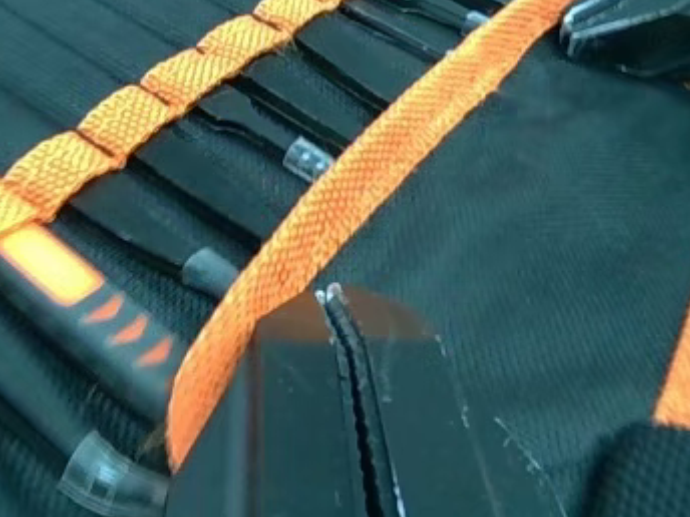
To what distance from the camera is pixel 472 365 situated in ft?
0.372

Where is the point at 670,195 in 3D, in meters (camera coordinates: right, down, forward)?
(0.060, -0.012, 0.152)

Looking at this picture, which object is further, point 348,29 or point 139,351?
point 348,29

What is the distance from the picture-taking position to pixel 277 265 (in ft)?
0.371

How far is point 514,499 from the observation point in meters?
0.065

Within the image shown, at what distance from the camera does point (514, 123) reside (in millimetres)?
153

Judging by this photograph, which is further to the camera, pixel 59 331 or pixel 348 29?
pixel 348 29

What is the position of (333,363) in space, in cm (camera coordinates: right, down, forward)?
(-0.1, 1.0, 7.8)

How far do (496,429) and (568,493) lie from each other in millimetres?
37

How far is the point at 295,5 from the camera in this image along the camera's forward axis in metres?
0.157

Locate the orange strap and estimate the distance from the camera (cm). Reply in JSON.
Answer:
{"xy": [121, 119], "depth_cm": 12.8}

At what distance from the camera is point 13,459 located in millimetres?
88

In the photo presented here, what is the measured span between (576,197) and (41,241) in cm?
9.1

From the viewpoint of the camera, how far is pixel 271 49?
14.9cm

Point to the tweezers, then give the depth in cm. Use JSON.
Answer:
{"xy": [263, 129], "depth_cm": 13.6}

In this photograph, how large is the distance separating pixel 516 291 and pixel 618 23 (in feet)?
0.218

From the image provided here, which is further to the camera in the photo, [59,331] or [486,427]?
[59,331]

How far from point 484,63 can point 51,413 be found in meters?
0.111

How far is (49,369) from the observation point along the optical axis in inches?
3.77
